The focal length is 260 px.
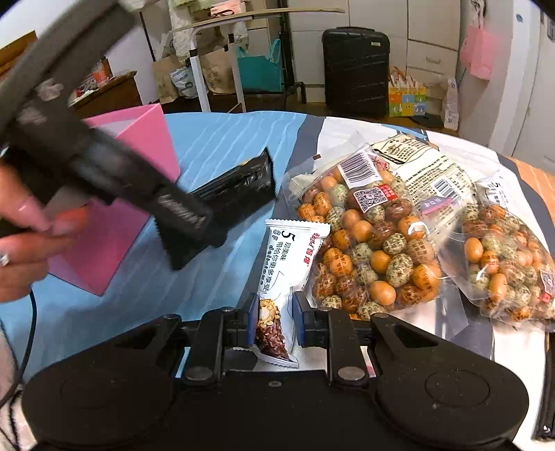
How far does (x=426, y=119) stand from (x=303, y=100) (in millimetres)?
804

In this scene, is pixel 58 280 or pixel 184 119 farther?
pixel 184 119

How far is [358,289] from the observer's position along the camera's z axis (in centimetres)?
15.9

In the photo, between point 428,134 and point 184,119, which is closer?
point 428,134

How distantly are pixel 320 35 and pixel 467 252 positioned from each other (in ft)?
5.118

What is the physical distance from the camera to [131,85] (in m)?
0.983

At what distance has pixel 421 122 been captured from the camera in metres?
1.241

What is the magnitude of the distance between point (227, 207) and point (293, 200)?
8.5cm

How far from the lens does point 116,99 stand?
0.934 m

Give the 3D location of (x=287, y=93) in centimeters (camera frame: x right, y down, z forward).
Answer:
(7.4, -83.5, 130.2)

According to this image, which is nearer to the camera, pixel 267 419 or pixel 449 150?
pixel 267 419

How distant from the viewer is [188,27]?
62.8 cm

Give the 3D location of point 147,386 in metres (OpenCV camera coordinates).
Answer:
(-0.028, 0.033, 0.046)

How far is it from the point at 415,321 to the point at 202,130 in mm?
424

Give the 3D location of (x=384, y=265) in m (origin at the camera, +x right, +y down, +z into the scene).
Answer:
(0.069, 0.016, 0.151)

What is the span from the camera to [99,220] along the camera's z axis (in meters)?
0.202

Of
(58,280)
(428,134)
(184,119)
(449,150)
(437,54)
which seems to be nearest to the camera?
(58,280)

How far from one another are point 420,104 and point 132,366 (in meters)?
1.742

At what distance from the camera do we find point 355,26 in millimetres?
1041

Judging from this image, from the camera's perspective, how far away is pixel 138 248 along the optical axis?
249 millimetres

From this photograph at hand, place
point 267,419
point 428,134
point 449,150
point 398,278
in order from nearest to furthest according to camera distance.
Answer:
point 267,419 < point 398,278 < point 449,150 < point 428,134

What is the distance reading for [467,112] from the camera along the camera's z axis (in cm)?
101.0

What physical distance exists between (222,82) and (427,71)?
124.3 cm
